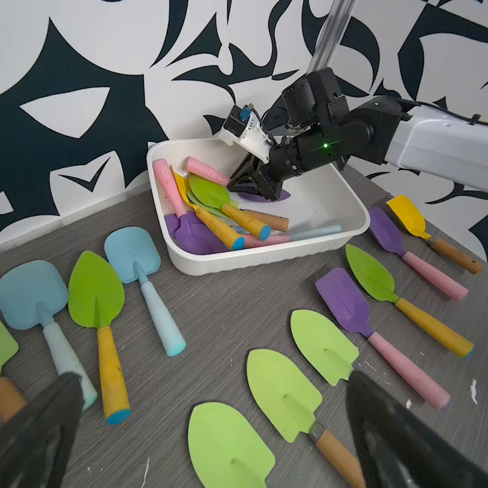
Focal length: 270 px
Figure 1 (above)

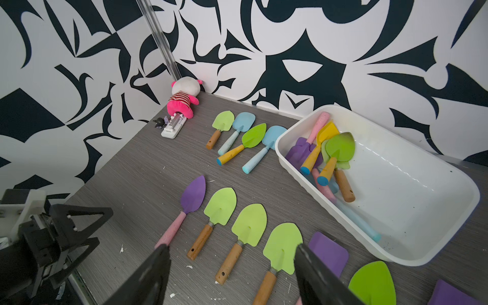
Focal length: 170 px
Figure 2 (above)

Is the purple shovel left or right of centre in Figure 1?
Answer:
right
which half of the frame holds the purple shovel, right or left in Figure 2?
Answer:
right
